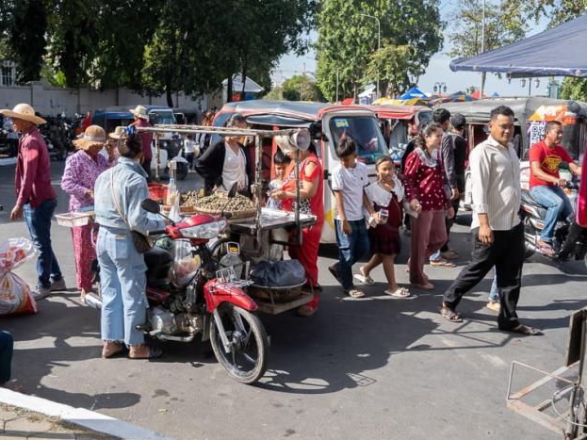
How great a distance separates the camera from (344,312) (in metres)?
6.43

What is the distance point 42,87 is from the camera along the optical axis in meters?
26.7

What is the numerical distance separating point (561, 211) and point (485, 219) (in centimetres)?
284

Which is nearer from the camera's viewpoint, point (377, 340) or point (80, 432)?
point (80, 432)

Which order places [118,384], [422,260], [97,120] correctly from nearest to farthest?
[118,384]
[422,260]
[97,120]

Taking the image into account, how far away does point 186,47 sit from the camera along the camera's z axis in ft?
95.8

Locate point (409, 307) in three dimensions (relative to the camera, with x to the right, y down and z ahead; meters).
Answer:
(1.13, 0.85, 6.60)

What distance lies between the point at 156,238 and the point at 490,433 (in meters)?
2.76

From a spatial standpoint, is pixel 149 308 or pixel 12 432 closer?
pixel 12 432

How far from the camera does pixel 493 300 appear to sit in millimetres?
6630

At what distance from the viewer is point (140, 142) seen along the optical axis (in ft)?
16.4

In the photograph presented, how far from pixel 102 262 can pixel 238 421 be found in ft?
5.51

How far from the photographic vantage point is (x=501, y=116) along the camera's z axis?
5548 mm

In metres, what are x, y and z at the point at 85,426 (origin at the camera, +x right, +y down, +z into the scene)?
(-1.23, 1.22, 3.99)

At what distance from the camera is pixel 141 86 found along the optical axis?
104 feet

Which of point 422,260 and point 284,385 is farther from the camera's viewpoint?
point 422,260

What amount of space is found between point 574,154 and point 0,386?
11.7 metres

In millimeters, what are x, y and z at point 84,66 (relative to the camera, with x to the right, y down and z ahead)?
(-9089, -6674, 29002)

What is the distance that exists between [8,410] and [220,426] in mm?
1311

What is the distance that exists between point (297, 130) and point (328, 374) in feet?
6.65

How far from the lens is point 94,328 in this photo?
5902mm

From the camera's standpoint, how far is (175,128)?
607cm

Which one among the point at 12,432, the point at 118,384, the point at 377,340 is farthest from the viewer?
the point at 377,340
